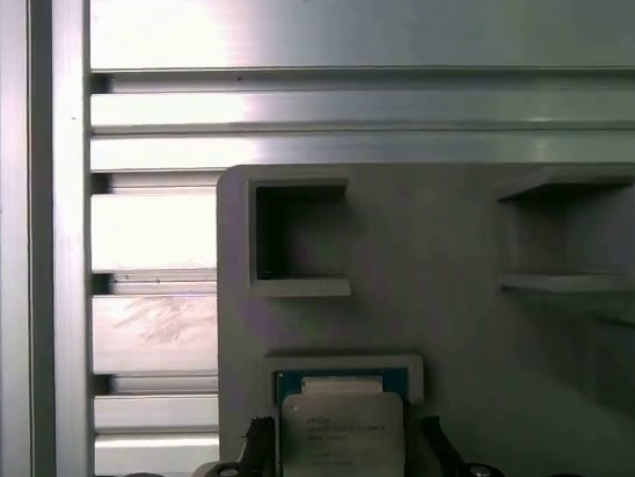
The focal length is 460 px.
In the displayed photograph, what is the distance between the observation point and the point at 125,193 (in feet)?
0.604

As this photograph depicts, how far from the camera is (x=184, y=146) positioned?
0.183 m

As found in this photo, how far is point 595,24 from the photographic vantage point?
0.613 feet

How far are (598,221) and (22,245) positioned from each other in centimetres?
21.3

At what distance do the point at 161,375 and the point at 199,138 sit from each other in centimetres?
9.5

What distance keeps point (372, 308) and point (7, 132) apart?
0.520 feet

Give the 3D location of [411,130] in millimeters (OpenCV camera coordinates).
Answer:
(38, -43, 185)

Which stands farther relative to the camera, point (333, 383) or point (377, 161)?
point (377, 161)

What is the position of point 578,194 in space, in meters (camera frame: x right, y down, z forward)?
(0.091, -0.015, 0.159)

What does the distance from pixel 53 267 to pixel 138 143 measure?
59 mm

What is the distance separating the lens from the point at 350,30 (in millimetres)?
185

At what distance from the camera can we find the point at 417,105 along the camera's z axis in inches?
7.29

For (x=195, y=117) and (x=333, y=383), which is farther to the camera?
(x=195, y=117)

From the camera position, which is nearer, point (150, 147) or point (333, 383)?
point (333, 383)

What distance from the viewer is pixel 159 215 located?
0.181 m

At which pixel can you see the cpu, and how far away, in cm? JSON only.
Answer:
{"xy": [341, 443], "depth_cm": 15.8}

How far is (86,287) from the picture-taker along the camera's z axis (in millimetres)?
180

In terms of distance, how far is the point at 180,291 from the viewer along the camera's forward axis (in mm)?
181
